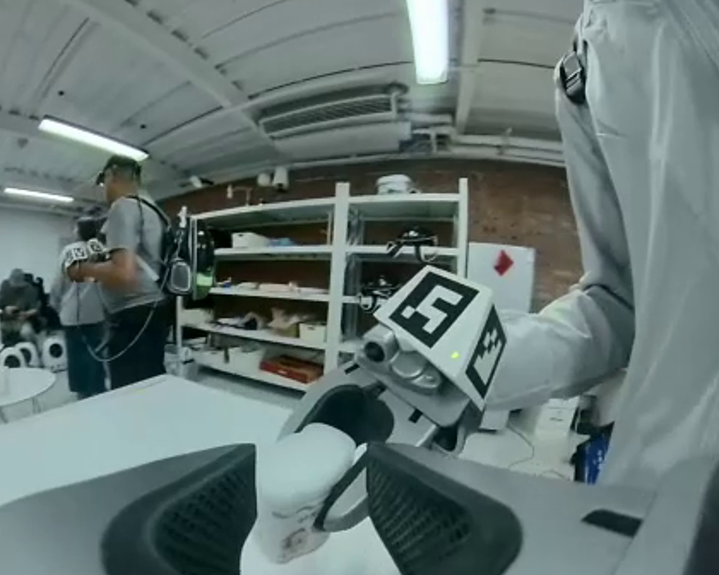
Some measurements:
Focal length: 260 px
Locate a shelf rack and estimate the distance from the camera (m).
[334, 288], 2.28 m
Locate the brick wall with one point.
[522, 213]
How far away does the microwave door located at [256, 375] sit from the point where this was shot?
Not visible
